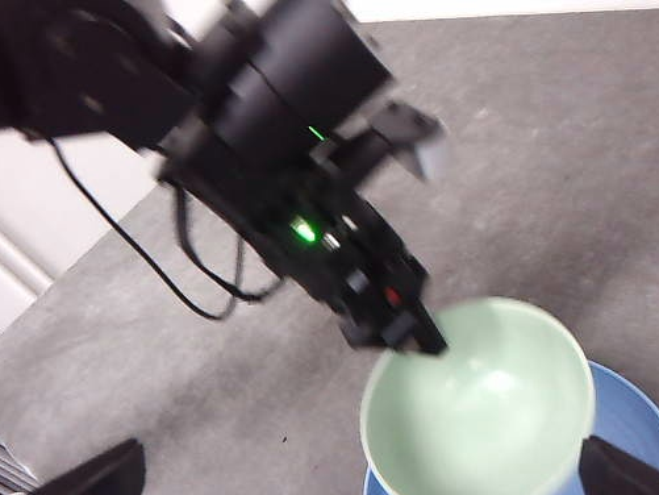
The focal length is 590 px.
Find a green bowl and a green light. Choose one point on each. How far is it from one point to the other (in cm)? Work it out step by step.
Green bowl: at (472, 431), depth ≈ 35.9 cm
Green light: at (303, 229), depth ≈ 28.7 cm
Difference across the image ≈ 14.7 cm
Depth difference = 35.9 - 28.7 = 7.2 cm
Total distance = √(difference across the image² + depth difference²) = √(14.7² + 7.2²) = 16.4 cm
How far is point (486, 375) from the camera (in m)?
0.365
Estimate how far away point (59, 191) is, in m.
1.381
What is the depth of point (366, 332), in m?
0.319
